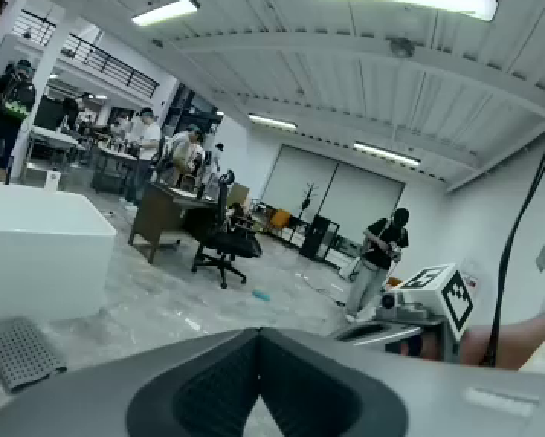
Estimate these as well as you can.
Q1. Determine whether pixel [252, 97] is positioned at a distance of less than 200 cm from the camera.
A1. no

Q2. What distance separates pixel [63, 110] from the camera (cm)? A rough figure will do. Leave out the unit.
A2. 273

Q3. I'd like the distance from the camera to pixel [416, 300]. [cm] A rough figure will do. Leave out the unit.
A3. 23

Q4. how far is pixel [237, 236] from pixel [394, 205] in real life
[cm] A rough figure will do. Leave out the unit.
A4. 361

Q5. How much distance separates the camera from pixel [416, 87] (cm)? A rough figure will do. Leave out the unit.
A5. 225

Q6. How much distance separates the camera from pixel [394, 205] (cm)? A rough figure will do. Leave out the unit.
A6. 463

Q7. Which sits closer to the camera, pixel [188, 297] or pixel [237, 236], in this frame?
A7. pixel [188, 297]

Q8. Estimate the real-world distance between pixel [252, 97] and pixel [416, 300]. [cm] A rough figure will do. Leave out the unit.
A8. 501

